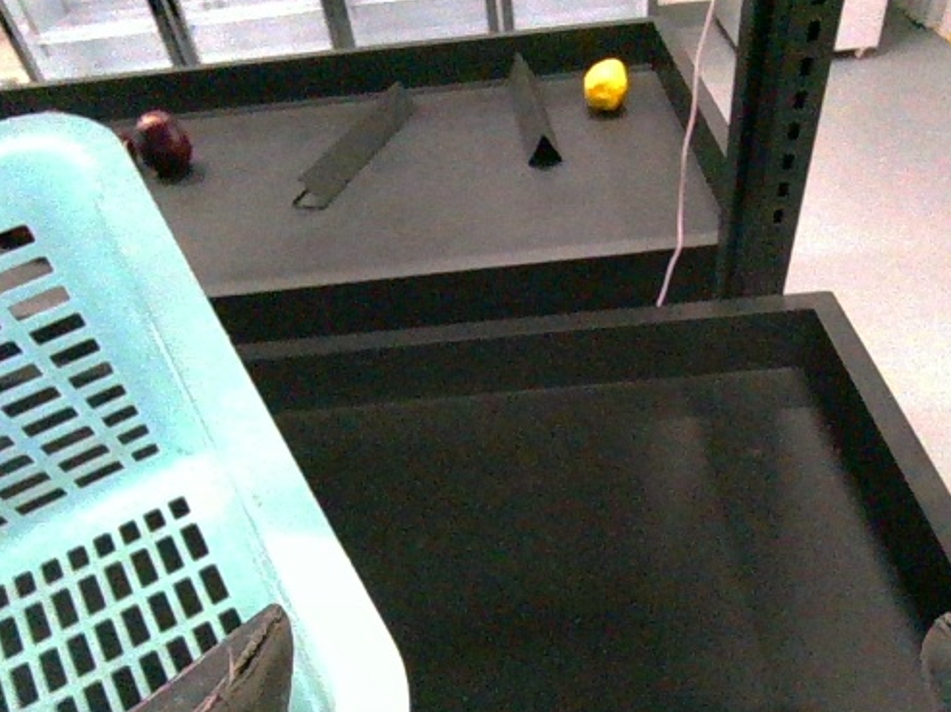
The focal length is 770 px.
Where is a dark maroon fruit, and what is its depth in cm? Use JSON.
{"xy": [163, 141], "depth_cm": 112.6}
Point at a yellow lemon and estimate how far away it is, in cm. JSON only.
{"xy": [604, 85], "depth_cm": 119.3}
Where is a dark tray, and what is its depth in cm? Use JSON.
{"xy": [564, 496], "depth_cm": 66.5}
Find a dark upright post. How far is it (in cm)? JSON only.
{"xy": [774, 130], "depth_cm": 64.6}
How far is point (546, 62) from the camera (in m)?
1.324
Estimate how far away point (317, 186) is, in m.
1.084
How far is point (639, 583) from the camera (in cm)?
59.8
